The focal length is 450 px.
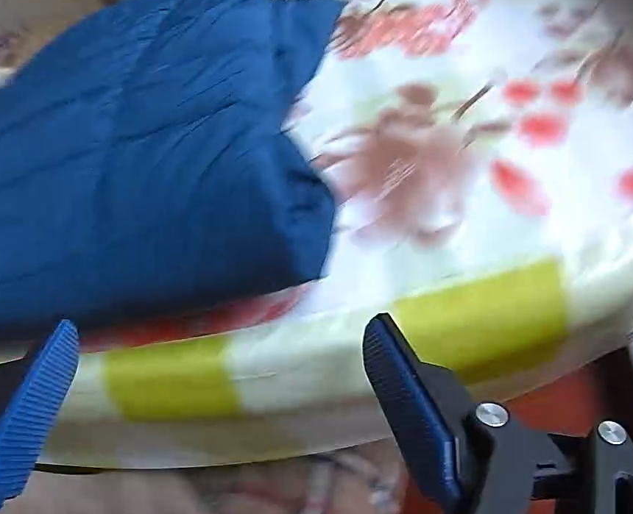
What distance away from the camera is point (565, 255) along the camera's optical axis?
0.126 metres

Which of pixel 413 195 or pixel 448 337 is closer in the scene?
pixel 448 337

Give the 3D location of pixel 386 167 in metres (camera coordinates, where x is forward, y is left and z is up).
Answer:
(0.176, -0.028, 0.035)

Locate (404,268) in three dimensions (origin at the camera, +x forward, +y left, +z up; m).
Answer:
(0.147, -0.029, -0.004)

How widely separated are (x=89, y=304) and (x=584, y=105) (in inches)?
8.40

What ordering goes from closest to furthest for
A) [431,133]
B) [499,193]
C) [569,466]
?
[569,466] < [499,193] < [431,133]

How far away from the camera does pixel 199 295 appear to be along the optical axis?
150 millimetres

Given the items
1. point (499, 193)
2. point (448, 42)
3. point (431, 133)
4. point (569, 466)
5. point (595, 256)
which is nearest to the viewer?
point (569, 466)

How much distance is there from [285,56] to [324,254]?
132mm

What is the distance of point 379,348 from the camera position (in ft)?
0.346

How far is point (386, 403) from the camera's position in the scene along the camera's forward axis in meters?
0.100

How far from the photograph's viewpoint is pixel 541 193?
0.468ft

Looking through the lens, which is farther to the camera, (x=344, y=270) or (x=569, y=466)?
(x=344, y=270)

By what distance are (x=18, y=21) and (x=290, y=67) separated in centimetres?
145.0

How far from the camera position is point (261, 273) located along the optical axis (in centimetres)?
14.5

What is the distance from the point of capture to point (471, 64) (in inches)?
7.75

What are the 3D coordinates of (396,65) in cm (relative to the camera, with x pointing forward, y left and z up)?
(21.6, -4.4, 9.6)

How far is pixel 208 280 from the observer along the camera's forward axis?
0.148m

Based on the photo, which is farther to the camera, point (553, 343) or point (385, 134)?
point (385, 134)

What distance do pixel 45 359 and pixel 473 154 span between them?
15.5 centimetres

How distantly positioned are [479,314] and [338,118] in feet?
0.388

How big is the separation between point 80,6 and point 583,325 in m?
1.501

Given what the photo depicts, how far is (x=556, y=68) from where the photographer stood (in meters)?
0.175
